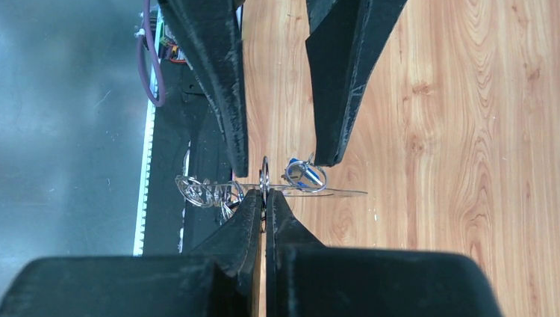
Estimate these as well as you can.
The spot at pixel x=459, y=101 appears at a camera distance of 19.8 inches.
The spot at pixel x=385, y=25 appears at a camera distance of 3.8 inches.
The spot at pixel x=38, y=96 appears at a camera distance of 18.0 inches.
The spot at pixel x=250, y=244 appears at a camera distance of 3.3 inches.
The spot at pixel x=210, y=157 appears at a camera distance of 18.2 inches.
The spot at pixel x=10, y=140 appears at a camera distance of 17.6 inches.
